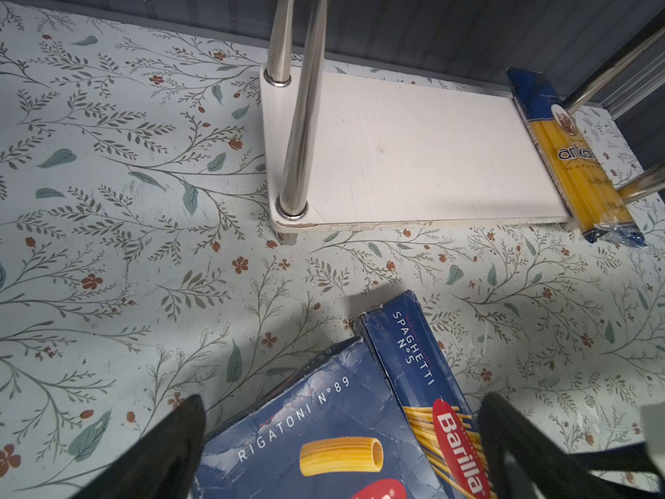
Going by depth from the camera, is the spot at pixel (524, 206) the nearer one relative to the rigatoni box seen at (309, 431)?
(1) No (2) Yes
(1) No

